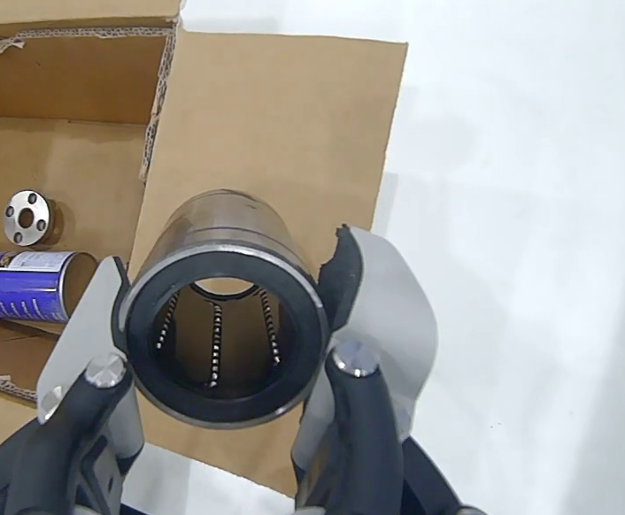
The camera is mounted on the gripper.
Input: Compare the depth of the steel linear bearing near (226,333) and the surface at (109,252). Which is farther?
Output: the surface at (109,252)
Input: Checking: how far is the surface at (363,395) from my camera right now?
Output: approx. 7.9 centimeters
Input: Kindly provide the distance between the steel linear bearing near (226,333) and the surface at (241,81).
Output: approx. 14.6 centimeters
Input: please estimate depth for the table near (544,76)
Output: approx. 37.1 centimeters
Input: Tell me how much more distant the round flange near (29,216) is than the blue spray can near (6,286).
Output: approx. 5.9 centimeters
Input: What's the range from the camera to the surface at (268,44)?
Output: approx. 21.7 centimeters
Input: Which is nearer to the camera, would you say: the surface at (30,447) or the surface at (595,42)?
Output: the surface at (30,447)
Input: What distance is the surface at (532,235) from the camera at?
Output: approx. 36.1 centimeters
